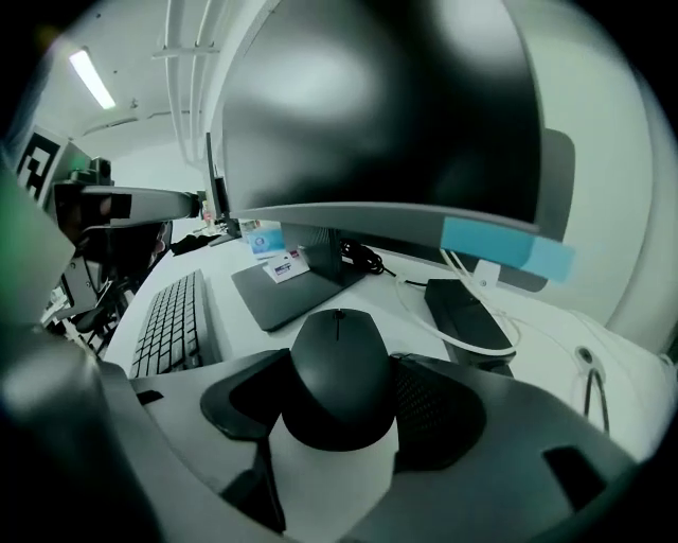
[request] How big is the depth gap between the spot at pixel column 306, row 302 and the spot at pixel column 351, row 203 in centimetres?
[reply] About 12.2 cm.
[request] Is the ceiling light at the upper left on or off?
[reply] On
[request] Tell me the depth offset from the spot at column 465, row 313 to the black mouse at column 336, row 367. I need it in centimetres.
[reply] About -5.3 cm.
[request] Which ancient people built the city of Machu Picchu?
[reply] Machu Picchu was built by the Inca.
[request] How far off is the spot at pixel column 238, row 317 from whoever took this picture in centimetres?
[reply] About 19.4 cm.
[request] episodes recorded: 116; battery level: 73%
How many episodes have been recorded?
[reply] 116 episodes
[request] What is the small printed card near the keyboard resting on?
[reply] The card is resting on the flat base of the monitor stand.
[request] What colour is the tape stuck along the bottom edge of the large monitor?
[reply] The tape is light blue.
